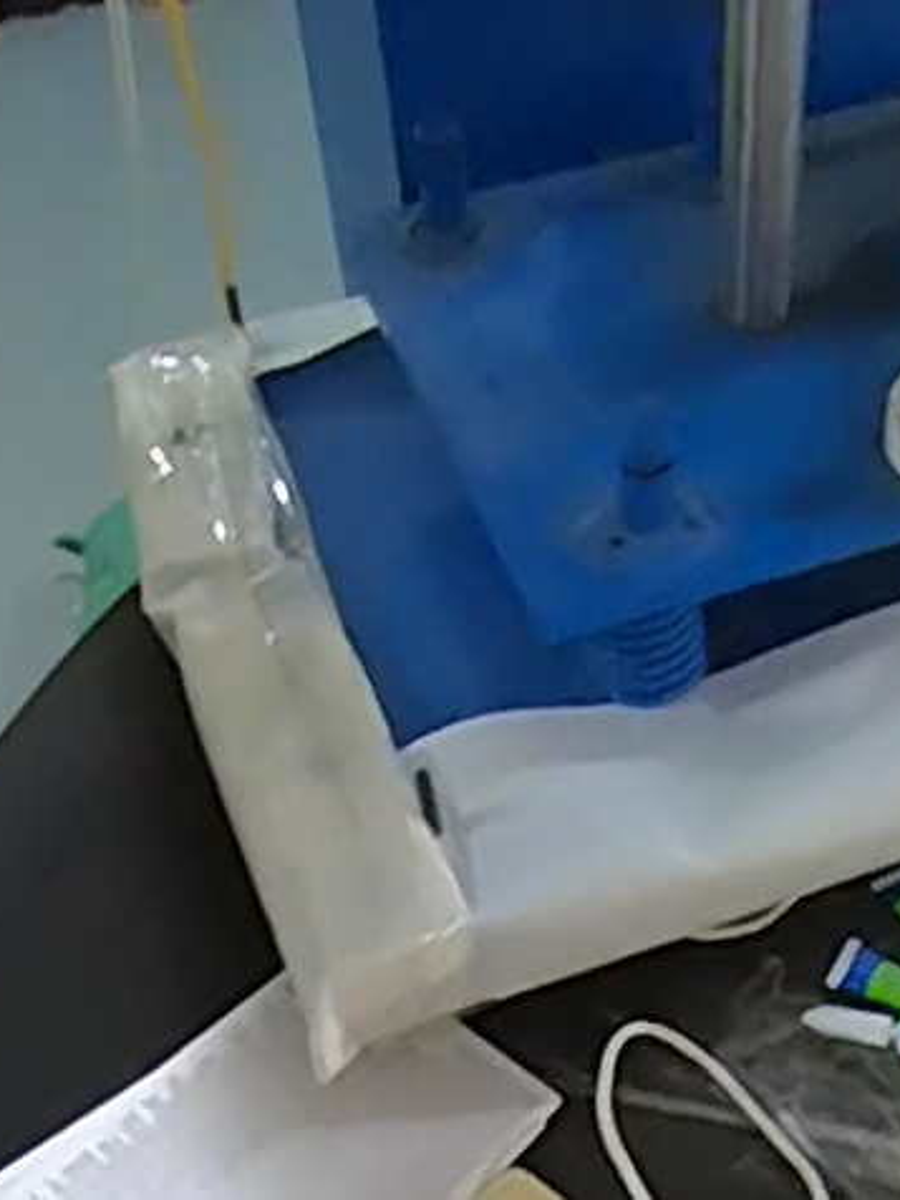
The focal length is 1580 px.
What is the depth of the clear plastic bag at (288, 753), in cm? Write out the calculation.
Opposite edges: (155, 346), (411, 1028)
Actual size ≈ 30.2 cm
Size in the image = √((411 - 155)² + (1028 - 346)²) = 728 px
Distance from the camera = focal length · actual size / size in the image = 1580 · 30.2 / 728 = 65.5 cm
